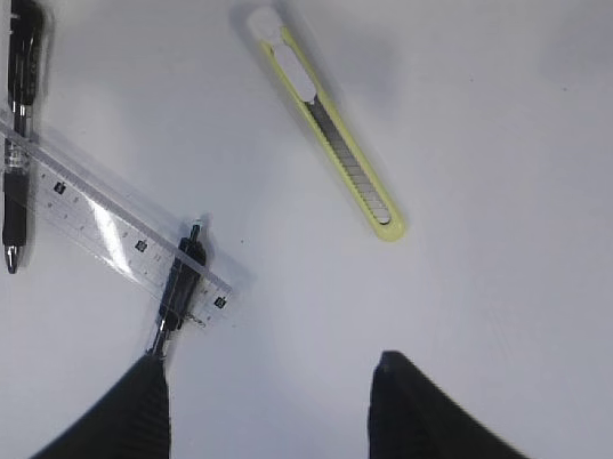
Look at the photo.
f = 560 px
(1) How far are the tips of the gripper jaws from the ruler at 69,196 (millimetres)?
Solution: approx 200 mm
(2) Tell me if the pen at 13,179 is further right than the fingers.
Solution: No.
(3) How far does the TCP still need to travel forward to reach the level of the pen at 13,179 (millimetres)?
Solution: Something like 180 mm.
